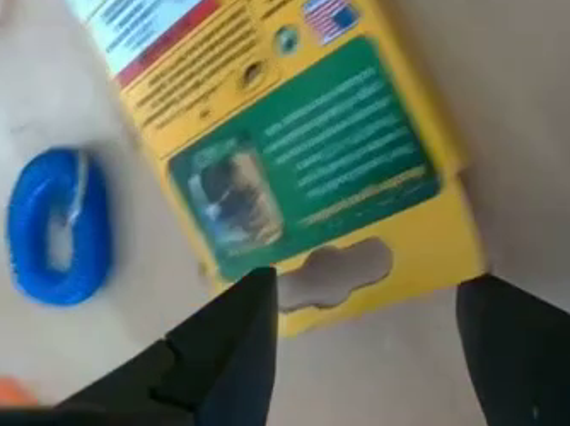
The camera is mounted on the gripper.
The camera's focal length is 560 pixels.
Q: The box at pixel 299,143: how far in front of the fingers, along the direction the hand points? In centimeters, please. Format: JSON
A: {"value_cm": 1.4}
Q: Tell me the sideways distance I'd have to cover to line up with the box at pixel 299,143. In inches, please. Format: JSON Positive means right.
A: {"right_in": -0.6}
